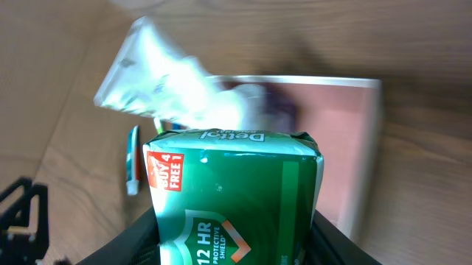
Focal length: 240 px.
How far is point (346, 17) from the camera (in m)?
0.317
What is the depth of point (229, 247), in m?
0.070
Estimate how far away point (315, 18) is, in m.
0.342
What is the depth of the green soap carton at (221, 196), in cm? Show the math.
Actual span ≈ 4.7 cm
Edge pixels: (152, 196), (316, 196)
Span in the image = 316 - 152 = 164 px
Distance from the camera = focal length · actual span / span in the image = 240 · 4.7 / 164 = 6.9 cm
